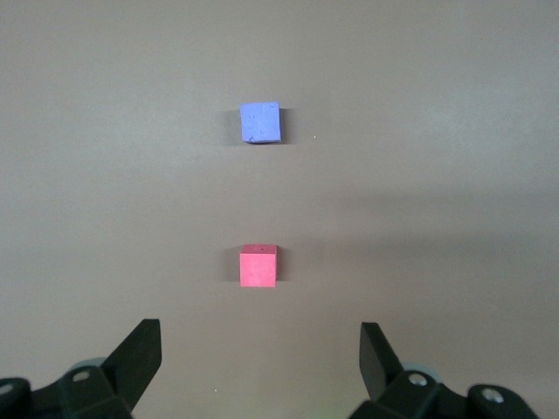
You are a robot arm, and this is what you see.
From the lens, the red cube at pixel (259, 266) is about 57.3 cm away.
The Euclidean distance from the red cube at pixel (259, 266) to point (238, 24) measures 40.9 cm.
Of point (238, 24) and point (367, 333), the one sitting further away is point (238, 24).
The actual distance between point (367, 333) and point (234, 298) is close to 52.9 cm.
